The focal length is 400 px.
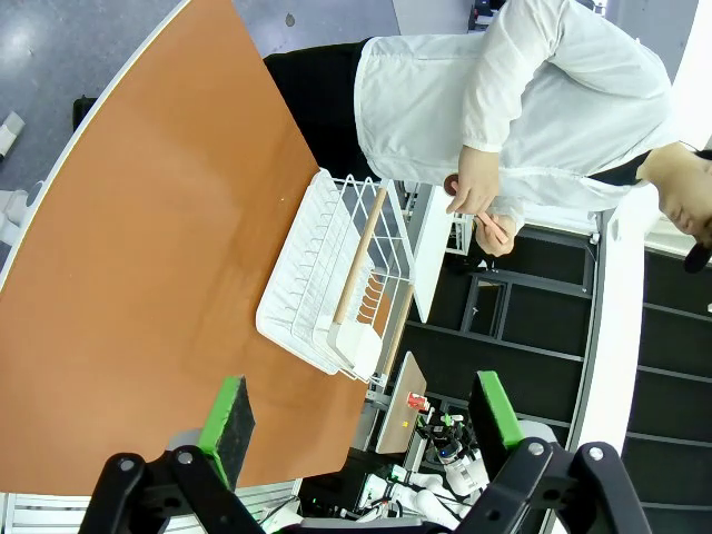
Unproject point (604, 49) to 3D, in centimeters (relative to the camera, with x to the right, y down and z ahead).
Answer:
(41.0, -36.8, 49.9)

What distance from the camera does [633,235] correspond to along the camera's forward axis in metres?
4.653

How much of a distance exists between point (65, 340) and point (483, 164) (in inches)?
25.86

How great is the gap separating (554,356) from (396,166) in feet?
15.784

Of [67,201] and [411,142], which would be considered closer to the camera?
[67,201]

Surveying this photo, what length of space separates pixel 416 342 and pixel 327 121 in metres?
4.919

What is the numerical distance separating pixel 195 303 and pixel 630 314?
17.791ft

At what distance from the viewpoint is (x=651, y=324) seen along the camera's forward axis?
4.243m

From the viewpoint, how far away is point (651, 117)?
55.2cm

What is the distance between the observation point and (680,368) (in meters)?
3.905

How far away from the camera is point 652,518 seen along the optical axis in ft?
10.954

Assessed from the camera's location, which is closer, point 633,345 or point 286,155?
point 286,155

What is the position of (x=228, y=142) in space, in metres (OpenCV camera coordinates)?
(-0.163, -0.166, 0.481)

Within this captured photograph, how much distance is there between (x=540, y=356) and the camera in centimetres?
481.4

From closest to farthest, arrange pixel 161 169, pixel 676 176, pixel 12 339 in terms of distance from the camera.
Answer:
pixel 12 339 < pixel 161 169 < pixel 676 176

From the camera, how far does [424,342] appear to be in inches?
215.10

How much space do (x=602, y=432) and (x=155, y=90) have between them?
209.29 inches

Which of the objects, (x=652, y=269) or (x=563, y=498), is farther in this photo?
(x=652, y=269)

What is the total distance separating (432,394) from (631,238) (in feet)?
11.594

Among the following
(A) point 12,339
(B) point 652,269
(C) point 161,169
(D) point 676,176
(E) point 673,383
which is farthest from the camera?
(B) point 652,269

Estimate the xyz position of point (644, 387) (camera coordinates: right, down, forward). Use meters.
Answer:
(3.652, 1.451, 4.021)

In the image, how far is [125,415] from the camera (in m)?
0.384

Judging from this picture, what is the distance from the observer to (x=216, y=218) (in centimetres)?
49.0
